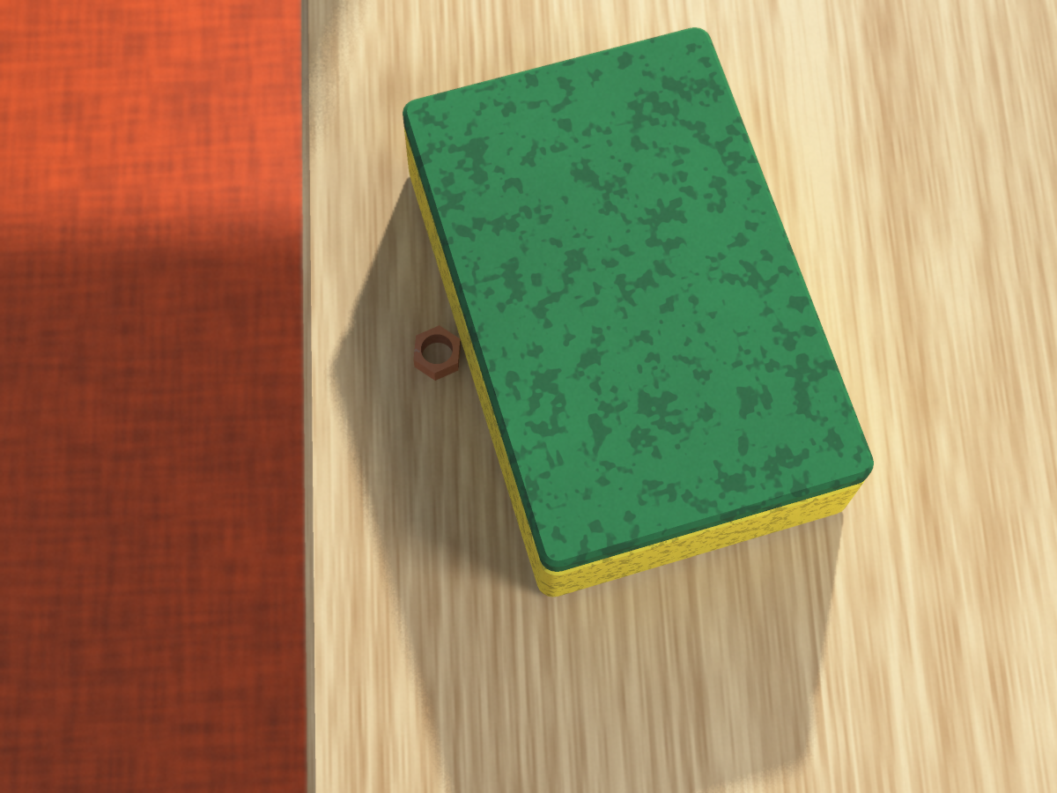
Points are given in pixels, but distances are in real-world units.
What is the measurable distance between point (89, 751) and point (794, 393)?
2.579ft

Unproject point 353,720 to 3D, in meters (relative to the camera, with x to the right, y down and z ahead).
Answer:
(-0.036, 0.066, 0.346)

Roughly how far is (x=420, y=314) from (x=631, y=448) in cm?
6.6

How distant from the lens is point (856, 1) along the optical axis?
1.326 feet

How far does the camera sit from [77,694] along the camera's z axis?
40.84 inches

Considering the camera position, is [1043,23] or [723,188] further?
[1043,23]

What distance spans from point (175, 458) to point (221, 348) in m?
0.079

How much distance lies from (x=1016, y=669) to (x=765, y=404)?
0.255 feet

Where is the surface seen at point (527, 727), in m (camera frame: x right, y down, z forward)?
(0.000, 0.067, 0.347)

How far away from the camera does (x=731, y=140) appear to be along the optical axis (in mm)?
358

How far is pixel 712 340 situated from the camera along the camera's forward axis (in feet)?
1.126

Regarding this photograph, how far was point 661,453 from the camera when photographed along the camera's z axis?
1.100 feet

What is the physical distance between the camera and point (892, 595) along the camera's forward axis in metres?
0.357

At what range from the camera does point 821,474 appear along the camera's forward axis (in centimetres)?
33.4

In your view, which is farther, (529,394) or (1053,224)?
(1053,224)

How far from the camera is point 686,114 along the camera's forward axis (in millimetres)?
360

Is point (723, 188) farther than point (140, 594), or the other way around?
point (140, 594)
